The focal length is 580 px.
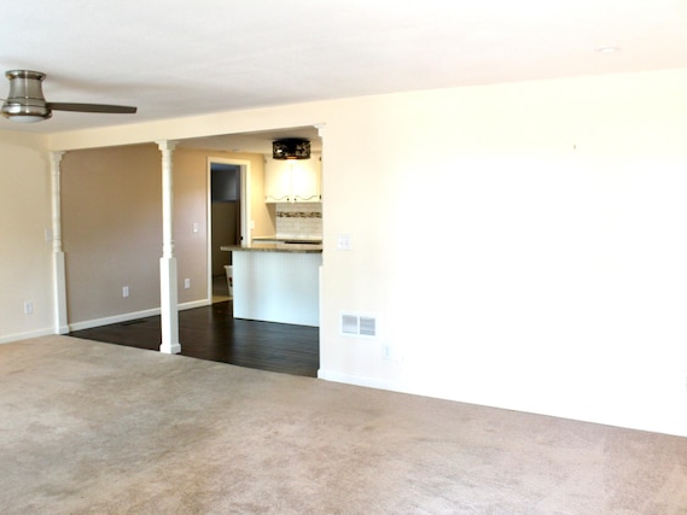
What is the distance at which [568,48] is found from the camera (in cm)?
303

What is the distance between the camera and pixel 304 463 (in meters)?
3.13

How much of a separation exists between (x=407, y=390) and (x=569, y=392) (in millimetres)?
1124

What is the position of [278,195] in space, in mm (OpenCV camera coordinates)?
(-986, -931, 8801)

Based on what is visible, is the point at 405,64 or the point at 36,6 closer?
the point at 36,6

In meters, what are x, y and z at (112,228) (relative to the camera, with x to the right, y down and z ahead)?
(-2.78, -0.35, 6.98)

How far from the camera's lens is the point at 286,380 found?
15.2 ft

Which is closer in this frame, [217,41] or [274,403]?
[217,41]

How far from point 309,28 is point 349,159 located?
6.01 ft

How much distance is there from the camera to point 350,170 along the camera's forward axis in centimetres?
446

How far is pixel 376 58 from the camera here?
322 cm

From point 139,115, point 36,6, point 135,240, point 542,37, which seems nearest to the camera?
point 36,6

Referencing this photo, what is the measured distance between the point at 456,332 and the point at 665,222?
4.86 ft

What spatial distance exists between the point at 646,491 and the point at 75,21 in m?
3.44

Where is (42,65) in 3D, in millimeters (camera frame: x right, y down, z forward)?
(-1698, -1084, 3261)

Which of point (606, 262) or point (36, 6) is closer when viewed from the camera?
point (36, 6)

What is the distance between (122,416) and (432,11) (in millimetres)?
3119

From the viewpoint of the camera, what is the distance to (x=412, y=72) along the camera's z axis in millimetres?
3567

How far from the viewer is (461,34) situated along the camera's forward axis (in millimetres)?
2767

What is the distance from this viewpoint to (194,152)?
7.83 metres

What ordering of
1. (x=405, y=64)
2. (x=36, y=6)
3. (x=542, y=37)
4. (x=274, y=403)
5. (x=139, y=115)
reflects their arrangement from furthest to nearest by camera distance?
(x=139, y=115) → (x=274, y=403) → (x=405, y=64) → (x=542, y=37) → (x=36, y=6)

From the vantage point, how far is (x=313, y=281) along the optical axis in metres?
6.80

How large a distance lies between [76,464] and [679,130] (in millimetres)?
3902
